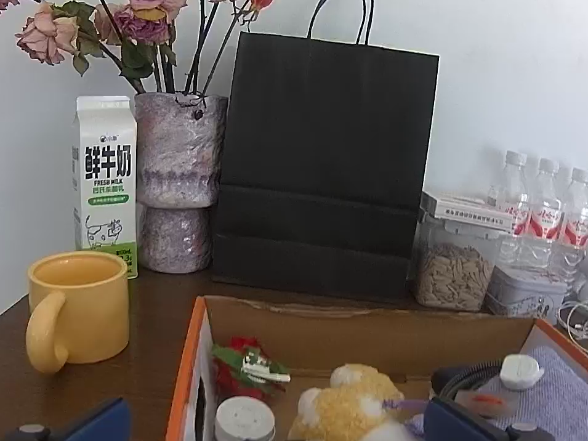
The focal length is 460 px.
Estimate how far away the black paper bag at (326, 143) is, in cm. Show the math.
True size ≈ 25.0 cm
Endpoints: (226, 130), (426, 157)
Size in the image = √((426 - 226)² + (157 - 130)²) = 202 px
Distance from the camera = focal length · true size / size in the image = 460 · 25.0 / 202 = 56.9 cm
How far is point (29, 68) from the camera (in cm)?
62.4
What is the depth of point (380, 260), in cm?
58.3
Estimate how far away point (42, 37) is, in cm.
40.0
